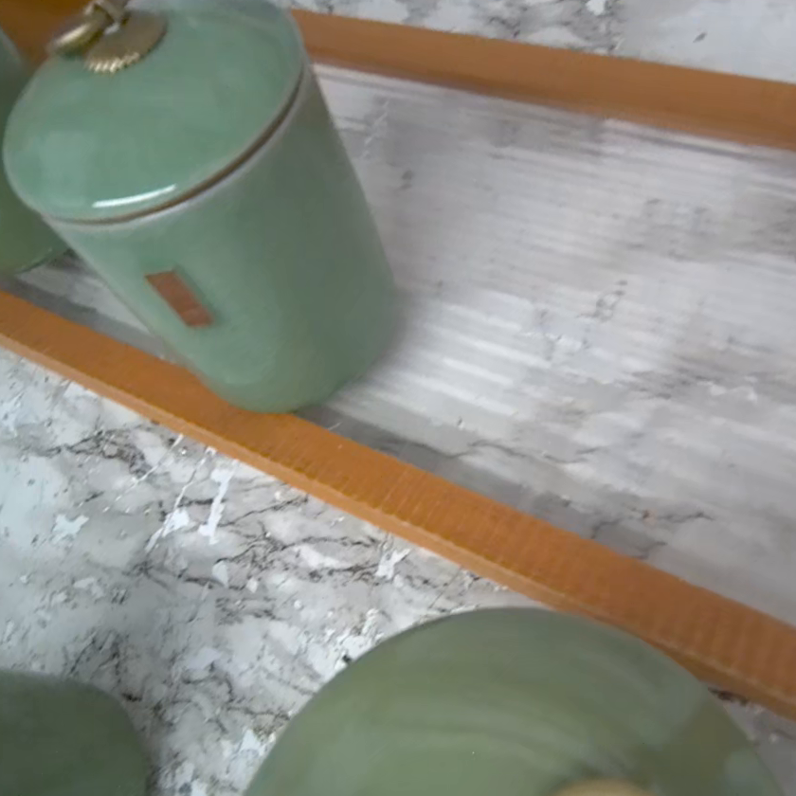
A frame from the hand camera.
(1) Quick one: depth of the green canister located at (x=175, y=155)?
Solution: About 144 mm
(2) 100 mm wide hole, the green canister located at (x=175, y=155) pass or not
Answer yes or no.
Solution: Yes
